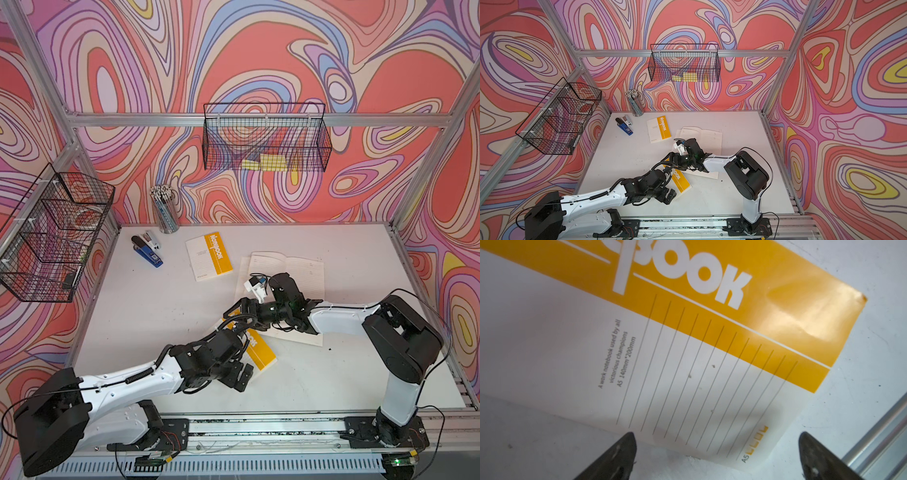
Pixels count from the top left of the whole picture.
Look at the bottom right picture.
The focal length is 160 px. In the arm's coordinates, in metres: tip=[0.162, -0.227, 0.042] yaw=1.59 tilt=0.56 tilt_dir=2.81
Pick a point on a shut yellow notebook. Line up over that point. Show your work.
Shut yellow notebook: pixel (708, 319)
Going straight down, the gripper lands at: (706, 421)
Gap right in the image ≈ -0.003 m
Gap up in the image ≈ 0.068 m
Image right, in the arm's axes = (cos(yaw), sin(yaw)) = (cos(1.59), sin(1.59)) = (-0.019, 1.000)
Image up, in the arm's axes = (-sin(yaw), cos(yaw)) = (-1.000, -0.019)
Move = gap right * image right + gap up * image up = -0.003 * (-0.019, 1.000) + 0.068 * (-1.000, -0.019) = (-0.068, -0.004) m
Target = tip + move = (0.162, -0.227) + (-0.068, -0.004) = (0.094, -0.231) m
Distance to move = sqrt((-0.068)^2 + (-0.004)^2) = 0.068 m
Lined up to begin with (within 0.02 m)? 0.068 >= 0.02, so no
